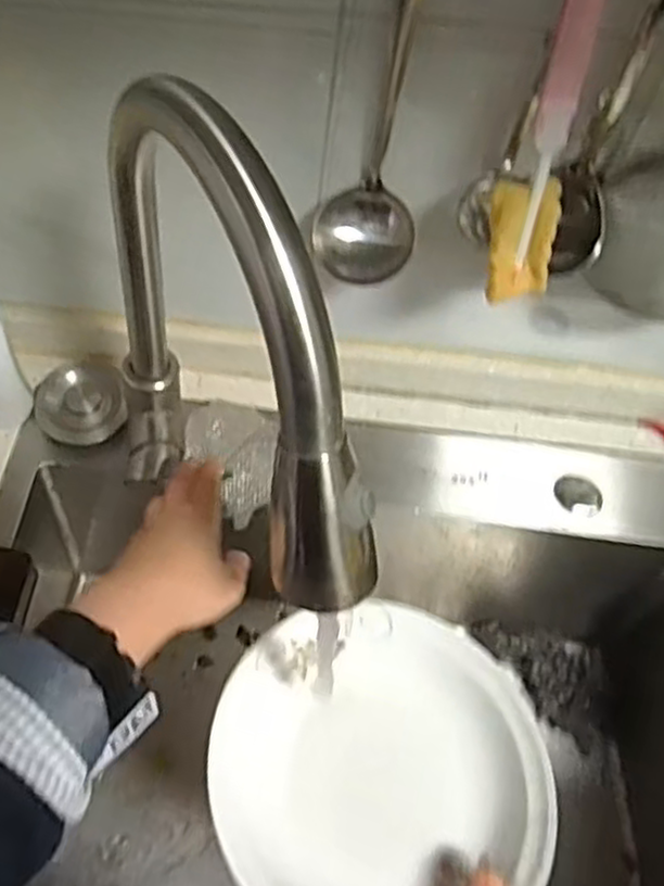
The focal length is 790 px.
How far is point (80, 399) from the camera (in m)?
0.659
